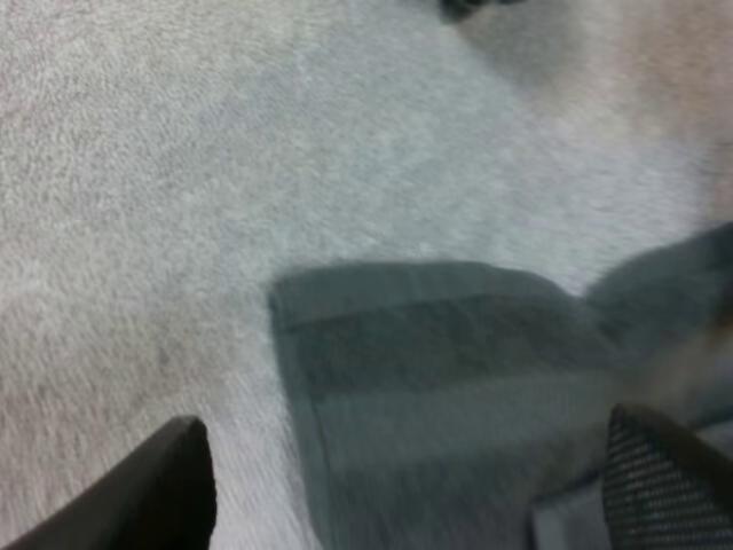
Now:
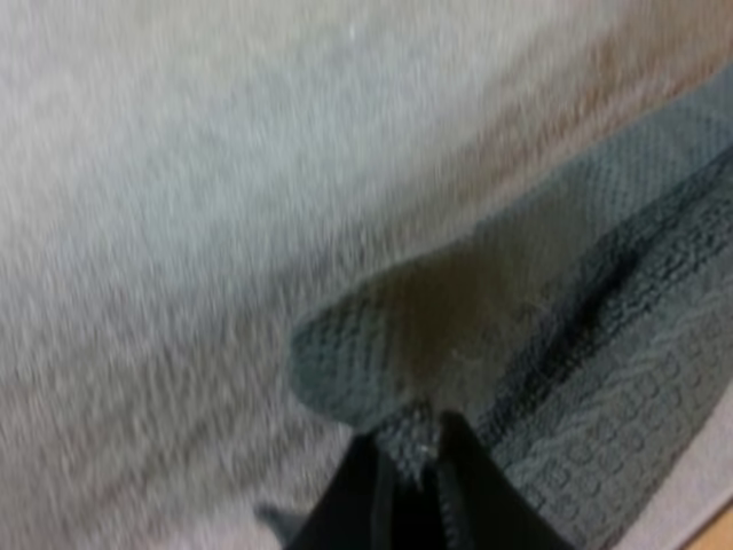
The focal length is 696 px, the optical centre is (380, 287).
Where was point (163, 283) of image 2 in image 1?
out of view
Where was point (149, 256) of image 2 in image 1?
out of view
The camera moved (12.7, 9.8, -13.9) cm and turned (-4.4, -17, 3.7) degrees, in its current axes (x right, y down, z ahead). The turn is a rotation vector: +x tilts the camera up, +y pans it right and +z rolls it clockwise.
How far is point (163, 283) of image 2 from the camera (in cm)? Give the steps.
Same point in image 1: out of view, so can't triangulate
Depth ≈ 37.1 cm
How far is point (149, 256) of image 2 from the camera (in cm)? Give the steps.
Same point in image 1: out of view, so can't triangulate
Depth ≈ 37.2 cm
